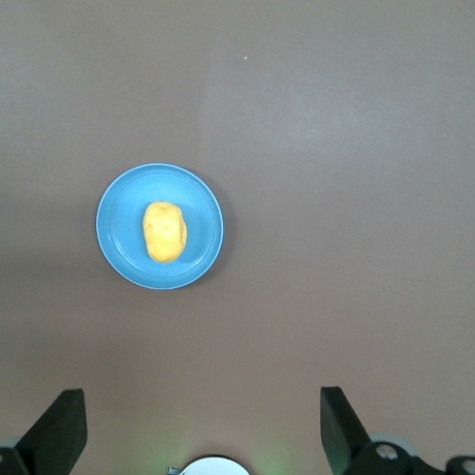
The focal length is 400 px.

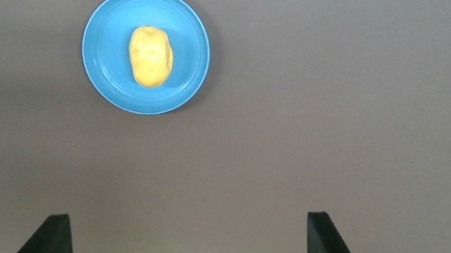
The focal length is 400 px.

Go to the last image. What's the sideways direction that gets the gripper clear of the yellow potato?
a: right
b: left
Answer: a
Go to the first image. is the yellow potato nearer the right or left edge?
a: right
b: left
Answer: b
